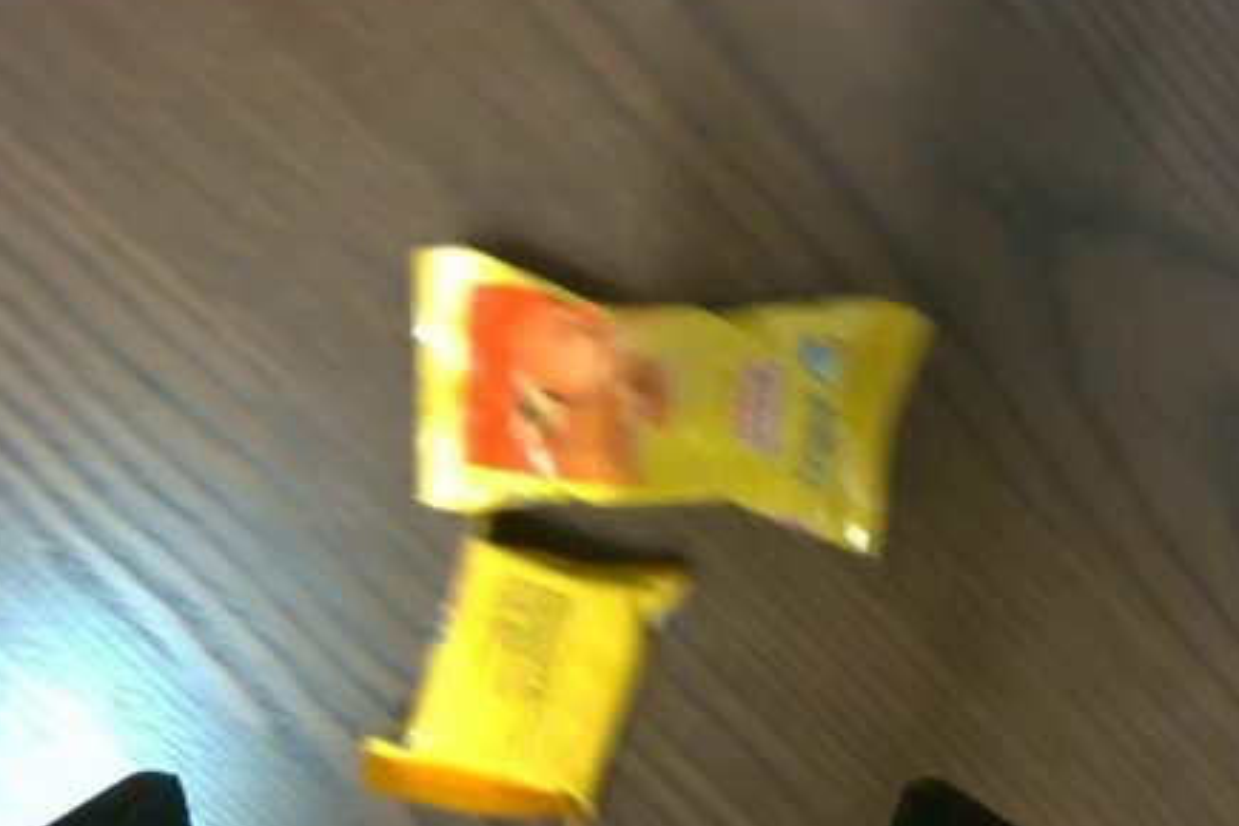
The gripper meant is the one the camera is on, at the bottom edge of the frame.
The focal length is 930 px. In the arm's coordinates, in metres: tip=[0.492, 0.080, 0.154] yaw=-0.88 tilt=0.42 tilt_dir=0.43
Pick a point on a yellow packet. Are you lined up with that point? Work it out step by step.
Yellow packet: pixel (539, 650)
Where the gripper would land: (461, 601)
Error right in the image ~ 0.020 m
Error up in the image ~ -0.012 m
Image right, in the arm's axes = (cos(yaw), sin(yaw)) = (cos(-0.88), sin(-0.88)) = (0.637, -0.771)
Image up, in the arm's axes = (-sin(yaw), cos(yaw)) = (0.771, 0.637)
Move = error right * image right + error up * image up = 0.020 * (0.637, -0.771) + (-0.012) * (0.771, 0.637) = (0.003, -0.023) m
Goal = tip + move = (0.492, 0.080) + (0.003, -0.023) = (0.495, 0.057) m
Length of the move = sqrt(0.003**2 + (-0.023)**2) = 0.023 m
Lined up (within 0.02 m)? 0.023 >= 0.02, so no
